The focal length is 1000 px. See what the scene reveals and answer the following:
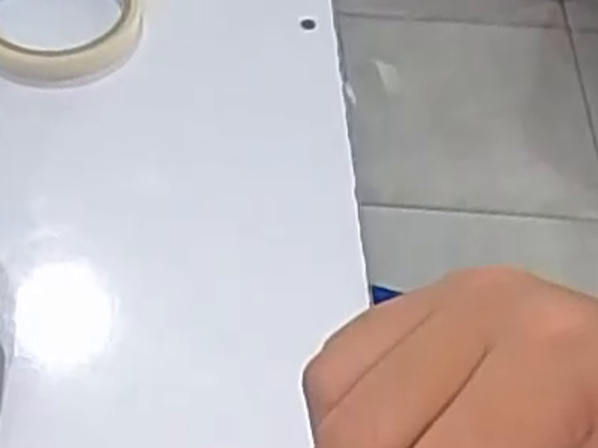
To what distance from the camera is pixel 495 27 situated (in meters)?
1.727

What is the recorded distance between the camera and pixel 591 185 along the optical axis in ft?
4.991

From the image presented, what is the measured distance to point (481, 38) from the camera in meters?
1.707

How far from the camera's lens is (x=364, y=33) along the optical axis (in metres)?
1.653

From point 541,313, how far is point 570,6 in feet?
5.439

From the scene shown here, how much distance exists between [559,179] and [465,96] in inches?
7.95

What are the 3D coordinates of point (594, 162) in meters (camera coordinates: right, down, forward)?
(0.446, -0.094, 1.539)

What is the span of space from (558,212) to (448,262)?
0.186 meters

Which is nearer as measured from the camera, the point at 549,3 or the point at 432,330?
the point at 432,330

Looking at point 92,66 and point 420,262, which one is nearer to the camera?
point 92,66

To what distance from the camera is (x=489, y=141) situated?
155.3 cm

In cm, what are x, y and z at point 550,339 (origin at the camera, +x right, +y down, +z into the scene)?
(5.1, 2.3, 20.8)

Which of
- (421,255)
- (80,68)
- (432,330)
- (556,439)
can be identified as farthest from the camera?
(421,255)

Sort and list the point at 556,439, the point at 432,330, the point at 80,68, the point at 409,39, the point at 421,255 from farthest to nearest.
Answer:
1. the point at 409,39
2. the point at 421,255
3. the point at 80,68
4. the point at 432,330
5. the point at 556,439

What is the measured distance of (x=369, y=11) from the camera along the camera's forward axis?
1681 millimetres

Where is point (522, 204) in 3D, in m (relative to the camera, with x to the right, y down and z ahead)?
(0.327, -0.030, 1.492)

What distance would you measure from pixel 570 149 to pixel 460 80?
8.02 inches

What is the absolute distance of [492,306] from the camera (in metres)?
0.224

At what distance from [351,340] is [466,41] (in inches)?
59.97

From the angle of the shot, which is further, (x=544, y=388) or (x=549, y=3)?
(x=549, y=3)

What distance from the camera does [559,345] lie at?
20.7cm

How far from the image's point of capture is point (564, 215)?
150.0 centimetres

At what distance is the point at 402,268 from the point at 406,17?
492mm
